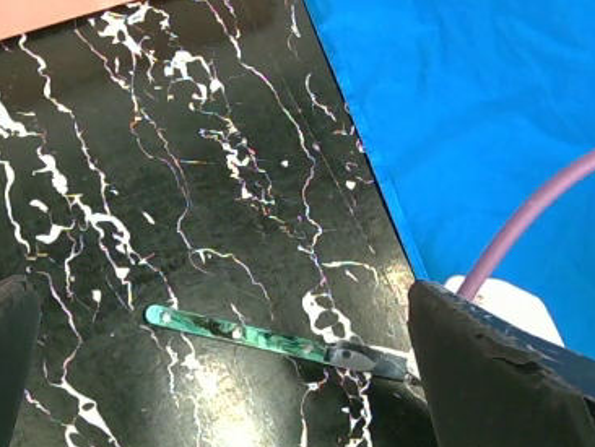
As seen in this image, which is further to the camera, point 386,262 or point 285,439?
point 386,262

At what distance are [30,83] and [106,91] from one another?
0.164 feet

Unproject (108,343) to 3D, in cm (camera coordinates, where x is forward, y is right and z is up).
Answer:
(37.6, -11.5, -7.3)

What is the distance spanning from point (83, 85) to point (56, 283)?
135 millimetres

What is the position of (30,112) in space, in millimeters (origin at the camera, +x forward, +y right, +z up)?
(398, -175, 72)

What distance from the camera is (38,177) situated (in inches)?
15.30

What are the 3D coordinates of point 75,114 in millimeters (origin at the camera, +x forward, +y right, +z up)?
(406, -147, 72)

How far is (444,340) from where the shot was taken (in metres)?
0.131

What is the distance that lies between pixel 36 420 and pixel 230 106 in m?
0.237

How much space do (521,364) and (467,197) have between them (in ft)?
1.270

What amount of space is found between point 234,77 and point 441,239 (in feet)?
0.610

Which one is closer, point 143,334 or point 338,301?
point 143,334

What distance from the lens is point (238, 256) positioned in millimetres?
414

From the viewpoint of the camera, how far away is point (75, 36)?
0.421m

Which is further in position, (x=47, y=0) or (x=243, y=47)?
(x=243, y=47)

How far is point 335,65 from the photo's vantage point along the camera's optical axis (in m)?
0.473

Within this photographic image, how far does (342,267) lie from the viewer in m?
0.432

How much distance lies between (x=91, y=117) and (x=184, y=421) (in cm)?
20.4

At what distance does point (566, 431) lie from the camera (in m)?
0.087

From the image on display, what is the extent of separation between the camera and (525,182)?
1.615 feet

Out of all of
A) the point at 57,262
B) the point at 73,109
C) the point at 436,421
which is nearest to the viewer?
the point at 436,421

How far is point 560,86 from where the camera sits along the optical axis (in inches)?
20.70

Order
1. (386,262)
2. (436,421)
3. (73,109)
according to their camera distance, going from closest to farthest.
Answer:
(436,421) < (73,109) < (386,262)
